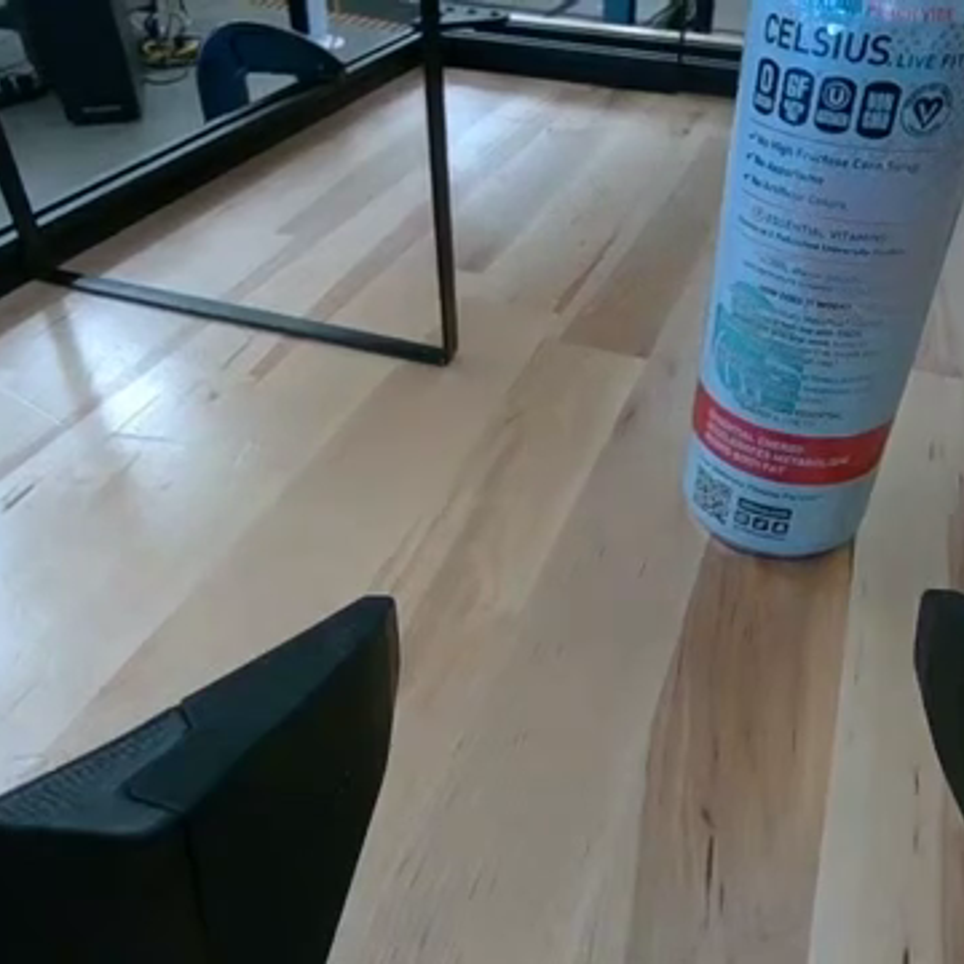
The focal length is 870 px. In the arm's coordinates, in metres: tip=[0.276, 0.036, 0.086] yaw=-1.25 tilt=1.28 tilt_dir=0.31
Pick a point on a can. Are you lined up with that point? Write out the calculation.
Can: pixel (871, 70)
Spot straight below the gripper: below the picture
Gap right in the picture ≈ 0.047 m
Gap up in the picture ≈ 0.112 m
Picture right, in the arm's axes = (cos(yaw), sin(yaw)) = (cos(-1.25), sin(-1.25)) = (0.315, -0.949)
Picture up, in the arm's axes = (-sin(yaw), cos(yaw)) = (0.949, 0.315)
Move = gap right · picture right + gap up · picture up = 0.047 · (0.315, -0.949) + 0.112 · (0.949, 0.315) = (0.121, -0.009) m
Goal = tip + move = (0.276, 0.036) + (0.121, -0.009) = (0.397, 0.027) m
Distance to move = √(0.121² + (-0.009)²) = 0.121 m
Lined up (within 0.02 m)? 0.121 ≥ 0.02, so no
